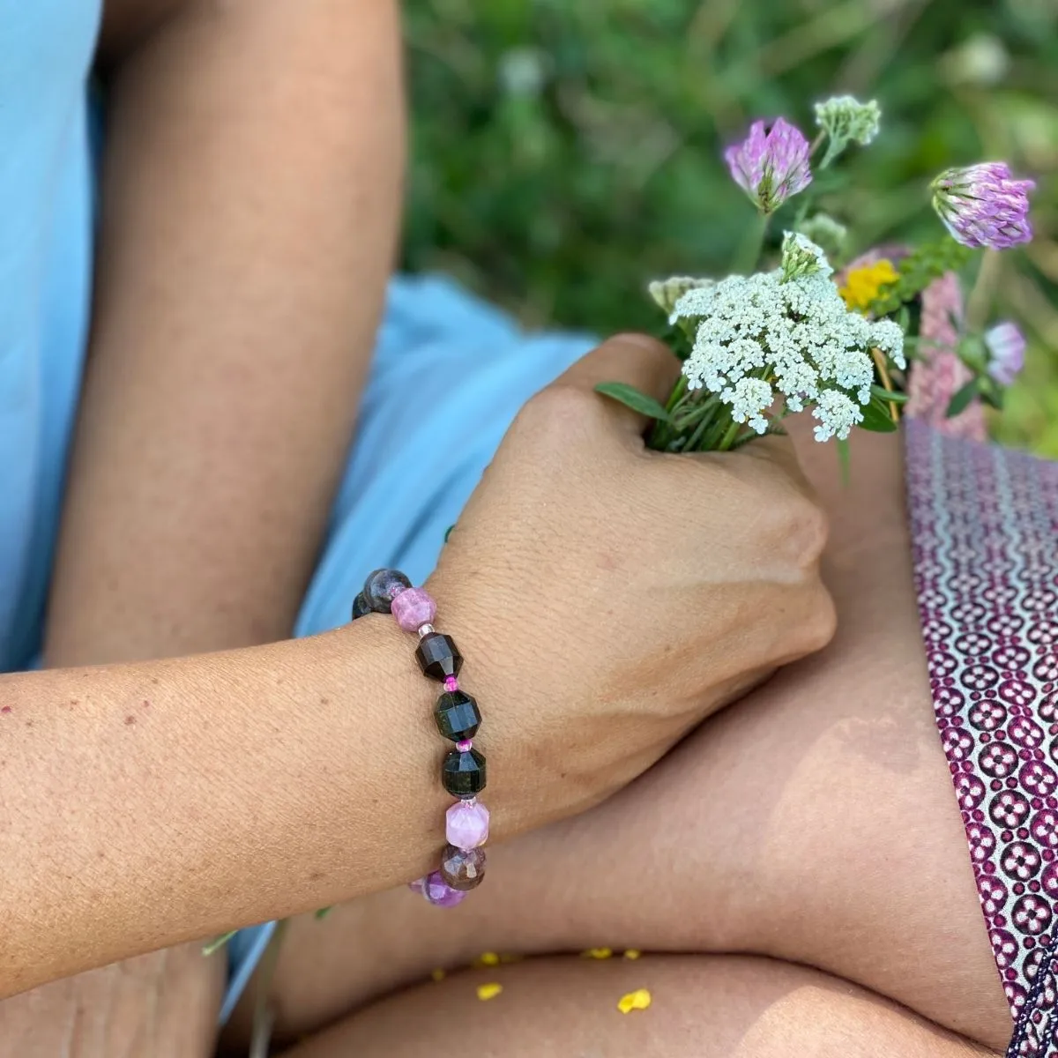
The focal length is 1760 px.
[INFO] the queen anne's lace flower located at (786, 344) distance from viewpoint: 0.352 metres
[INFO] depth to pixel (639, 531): 0.383 metres
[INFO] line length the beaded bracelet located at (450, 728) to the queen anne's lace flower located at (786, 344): 0.104 metres
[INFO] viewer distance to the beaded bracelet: 0.365 metres
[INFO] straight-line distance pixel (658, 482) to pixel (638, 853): 0.090 metres
